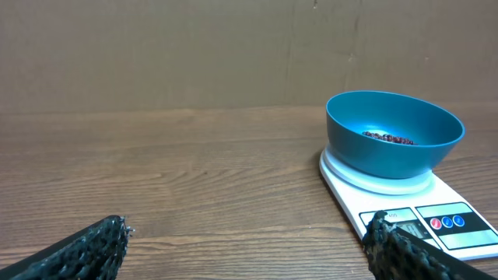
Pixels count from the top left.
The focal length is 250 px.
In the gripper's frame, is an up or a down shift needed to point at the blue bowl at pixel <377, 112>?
Down.
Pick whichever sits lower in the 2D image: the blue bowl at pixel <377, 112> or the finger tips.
The finger tips.
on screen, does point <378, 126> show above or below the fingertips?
Above.
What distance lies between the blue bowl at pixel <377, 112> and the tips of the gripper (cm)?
Approx. 39.0 centimetres.
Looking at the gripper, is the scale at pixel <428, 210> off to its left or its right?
Right.
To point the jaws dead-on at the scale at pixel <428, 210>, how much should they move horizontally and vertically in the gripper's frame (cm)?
Right by 21.1 centimetres, down by 13.2 centimetres.
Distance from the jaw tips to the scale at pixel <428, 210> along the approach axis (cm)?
Approx. 15.9 centimetres.
